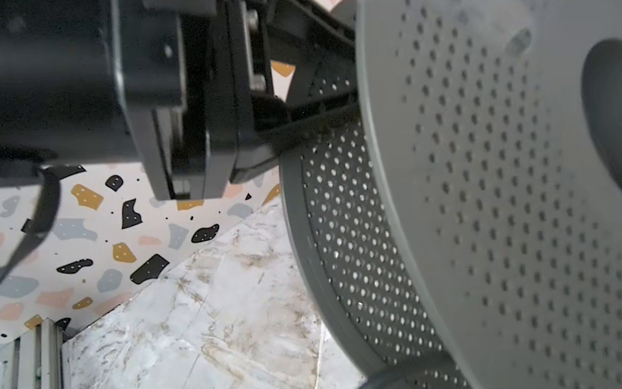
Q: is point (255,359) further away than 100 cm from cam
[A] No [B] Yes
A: A
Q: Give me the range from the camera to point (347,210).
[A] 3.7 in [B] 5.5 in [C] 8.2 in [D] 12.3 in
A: B
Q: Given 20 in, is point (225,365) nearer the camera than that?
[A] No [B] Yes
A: B
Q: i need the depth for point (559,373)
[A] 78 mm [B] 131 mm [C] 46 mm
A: A
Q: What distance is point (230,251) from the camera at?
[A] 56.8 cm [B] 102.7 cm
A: A
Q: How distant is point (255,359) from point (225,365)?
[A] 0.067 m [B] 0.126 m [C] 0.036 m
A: C
